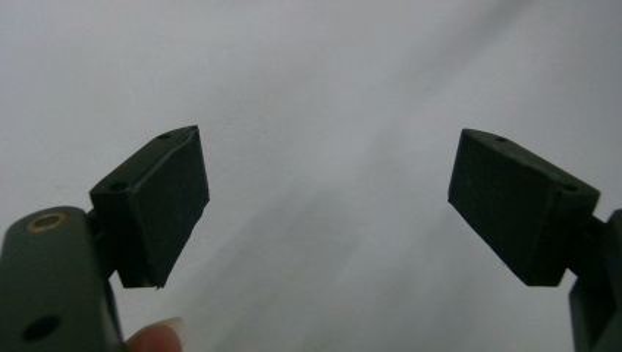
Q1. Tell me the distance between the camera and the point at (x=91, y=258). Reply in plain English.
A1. Depth: 0.054 m.

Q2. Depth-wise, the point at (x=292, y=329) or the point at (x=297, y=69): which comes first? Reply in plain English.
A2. The point at (x=292, y=329) is nearer.

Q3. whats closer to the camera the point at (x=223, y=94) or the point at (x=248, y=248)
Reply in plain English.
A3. Pretty sure it's the point at (x=248, y=248).

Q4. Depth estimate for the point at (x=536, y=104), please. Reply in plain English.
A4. Close to 0.146 m.

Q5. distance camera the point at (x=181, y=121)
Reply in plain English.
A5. I'd estimate 0.150 m.

